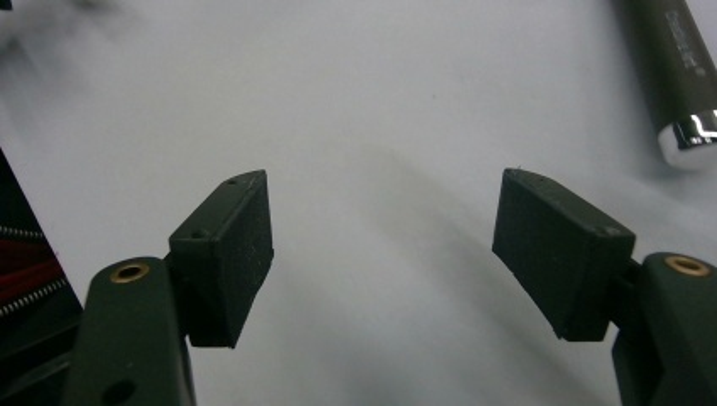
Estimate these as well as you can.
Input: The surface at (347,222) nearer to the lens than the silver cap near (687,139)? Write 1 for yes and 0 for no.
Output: 0
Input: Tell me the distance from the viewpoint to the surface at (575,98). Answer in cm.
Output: Roughly 14.3 cm from the viewpoint.
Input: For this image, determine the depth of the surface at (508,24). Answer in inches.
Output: About 6.6 in.
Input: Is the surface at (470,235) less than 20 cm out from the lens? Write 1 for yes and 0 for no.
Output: 1
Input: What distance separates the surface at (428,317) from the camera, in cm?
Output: 13.1 cm from the camera.
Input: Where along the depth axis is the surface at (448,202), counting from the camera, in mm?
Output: 145 mm from the camera.
